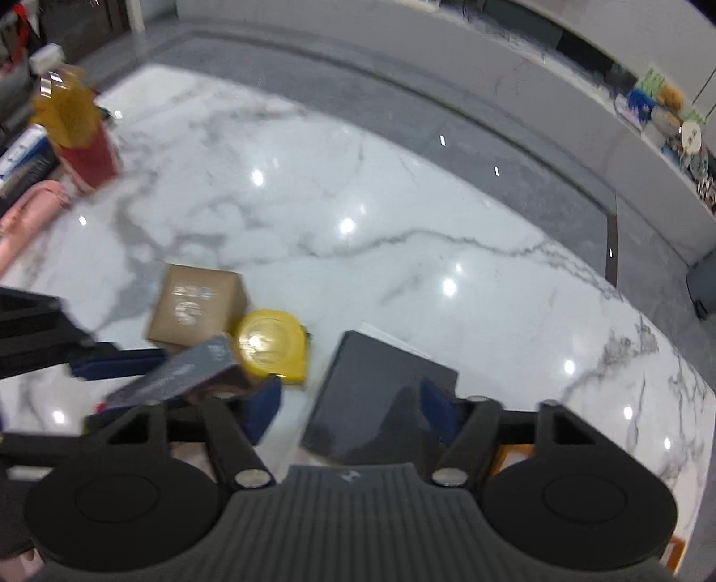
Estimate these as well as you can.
**Say the depth of the spot at pixel (622, 227).**
about 101.3 cm

**how far away is the spot at pixel (441, 46) from the camera in this shot**
about 108.5 cm

**Please report the distance between the lens and the spot at pixel (500, 117).**
about 117.4 cm

**need distance the spot at pixel (441, 46) to the spot at pixel (500, 117)**
about 40.5 cm

**Guess how far the spot at pixel (282, 377) is from the lens.**
about 22.5 cm

**Length of the straight line joining the spot at pixel (282, 377) and the spot at pixel (465, 116)?**
about 130.4 cm

